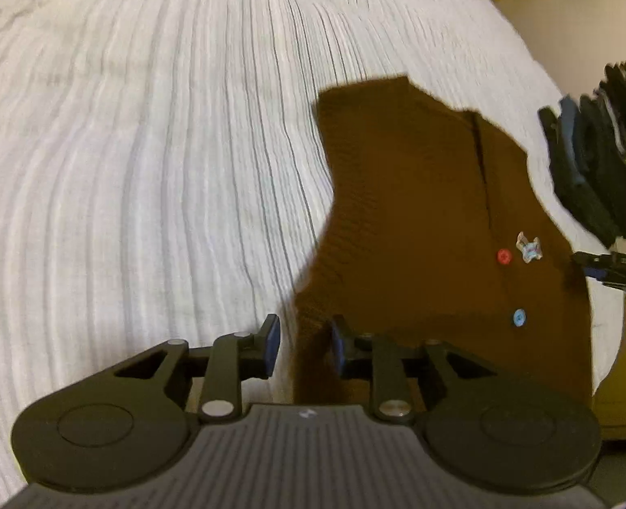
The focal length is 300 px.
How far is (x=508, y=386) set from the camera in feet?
0.202

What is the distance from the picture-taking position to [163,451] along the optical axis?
4.5cm

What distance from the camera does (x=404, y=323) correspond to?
0.191 meters

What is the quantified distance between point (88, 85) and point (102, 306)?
16.5cm

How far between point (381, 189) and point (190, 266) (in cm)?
14.5

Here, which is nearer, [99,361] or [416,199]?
[99,361]

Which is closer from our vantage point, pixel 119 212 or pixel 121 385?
pixel 121 385

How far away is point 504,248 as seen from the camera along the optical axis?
26.4 cm

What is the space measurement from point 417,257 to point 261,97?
167 mm

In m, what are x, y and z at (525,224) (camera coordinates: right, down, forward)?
(0.257, -0.036, 0.298)

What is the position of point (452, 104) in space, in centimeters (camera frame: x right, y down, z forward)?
(16.6, -17.9, 30.0)

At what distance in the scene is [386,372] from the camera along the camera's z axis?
3.07 inches

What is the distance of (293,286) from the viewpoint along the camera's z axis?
0.589ft

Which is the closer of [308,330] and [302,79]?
[308,330]

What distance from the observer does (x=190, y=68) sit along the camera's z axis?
0.188 metres

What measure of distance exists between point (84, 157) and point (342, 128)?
190mm

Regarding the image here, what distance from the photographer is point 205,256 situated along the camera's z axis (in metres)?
0.166
